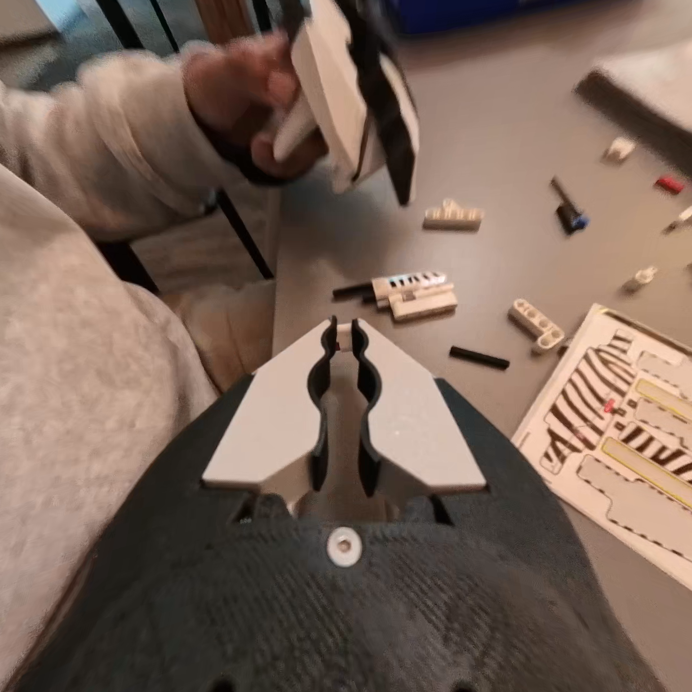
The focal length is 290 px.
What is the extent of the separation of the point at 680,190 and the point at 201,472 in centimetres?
31.6

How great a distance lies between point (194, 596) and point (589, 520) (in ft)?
0.53

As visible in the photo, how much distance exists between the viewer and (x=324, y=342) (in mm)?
114

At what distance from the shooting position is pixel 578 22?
0.30 m

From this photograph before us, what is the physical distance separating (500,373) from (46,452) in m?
0.24

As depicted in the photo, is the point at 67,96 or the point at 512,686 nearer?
the point at 512,686

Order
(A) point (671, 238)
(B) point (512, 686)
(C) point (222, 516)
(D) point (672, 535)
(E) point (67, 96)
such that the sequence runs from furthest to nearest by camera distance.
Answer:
(E) point (67, 96) → (A) point (671, 238) → (D) point (672, 535) → (C) point (222, 516) → (B) point (512, 686)

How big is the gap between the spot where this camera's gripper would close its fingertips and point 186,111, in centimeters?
19.3

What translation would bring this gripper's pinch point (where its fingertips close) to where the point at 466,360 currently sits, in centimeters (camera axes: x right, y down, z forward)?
(6.9, 2.3, 1.5)

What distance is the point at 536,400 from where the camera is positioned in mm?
151

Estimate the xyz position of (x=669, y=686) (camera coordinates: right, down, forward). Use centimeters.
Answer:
(11.9, 12.5, 10.7)

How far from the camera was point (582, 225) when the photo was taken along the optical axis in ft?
0.63

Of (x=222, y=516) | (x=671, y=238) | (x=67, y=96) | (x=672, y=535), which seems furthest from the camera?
(x=67, y=96)

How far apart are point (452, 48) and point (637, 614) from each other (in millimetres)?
474

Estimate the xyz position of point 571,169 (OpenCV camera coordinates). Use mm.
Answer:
(171, -134, 220)

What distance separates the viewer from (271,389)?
88 mm

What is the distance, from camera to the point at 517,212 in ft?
0.68

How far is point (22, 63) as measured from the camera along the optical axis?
239.4 centimetres

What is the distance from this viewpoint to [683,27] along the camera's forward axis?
276 mm

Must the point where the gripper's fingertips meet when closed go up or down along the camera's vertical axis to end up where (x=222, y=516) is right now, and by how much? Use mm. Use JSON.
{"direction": "down", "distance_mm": 48}

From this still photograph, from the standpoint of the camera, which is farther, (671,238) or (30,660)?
(671,238)

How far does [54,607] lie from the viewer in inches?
5.07

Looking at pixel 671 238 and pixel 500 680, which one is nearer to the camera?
pixel 500 680

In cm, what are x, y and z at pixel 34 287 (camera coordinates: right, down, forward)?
(-18.2, -3.5, 17.0)

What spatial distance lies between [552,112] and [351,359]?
0.28 metres

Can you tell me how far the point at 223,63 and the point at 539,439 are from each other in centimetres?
27.6

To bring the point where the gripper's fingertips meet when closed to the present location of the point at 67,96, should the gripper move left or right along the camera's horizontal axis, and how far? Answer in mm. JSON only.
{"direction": "left", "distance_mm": 223}
